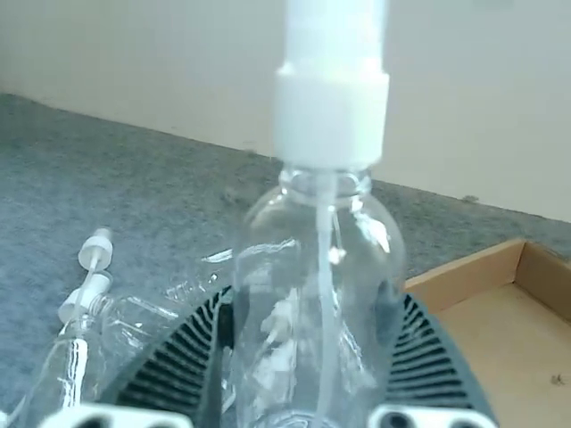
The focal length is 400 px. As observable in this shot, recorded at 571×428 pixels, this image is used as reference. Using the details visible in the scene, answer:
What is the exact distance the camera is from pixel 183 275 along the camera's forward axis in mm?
326

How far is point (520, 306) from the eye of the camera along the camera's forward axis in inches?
12.34

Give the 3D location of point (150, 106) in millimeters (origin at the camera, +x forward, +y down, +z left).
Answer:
(565, -151, 205)

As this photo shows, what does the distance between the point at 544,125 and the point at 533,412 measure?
0.886 ft

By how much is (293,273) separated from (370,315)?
2.3cm

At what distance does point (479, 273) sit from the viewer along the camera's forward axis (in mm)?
302

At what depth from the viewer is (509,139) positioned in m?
0.406

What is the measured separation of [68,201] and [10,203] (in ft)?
0.180

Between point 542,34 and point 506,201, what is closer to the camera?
point 542,34

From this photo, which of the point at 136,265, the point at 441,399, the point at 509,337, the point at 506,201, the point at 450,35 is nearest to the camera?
the point at 441,399

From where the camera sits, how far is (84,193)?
42.6 cm

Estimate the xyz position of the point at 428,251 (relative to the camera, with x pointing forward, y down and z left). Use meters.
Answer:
(0.369, 0.034, -0.121)

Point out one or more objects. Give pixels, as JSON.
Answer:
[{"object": "bottle", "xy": [312, 268]}]

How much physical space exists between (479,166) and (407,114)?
9.4 cm

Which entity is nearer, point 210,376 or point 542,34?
point 210,376

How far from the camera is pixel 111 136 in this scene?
55.3cm

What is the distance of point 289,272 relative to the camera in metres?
0.101

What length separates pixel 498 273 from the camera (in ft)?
1.029
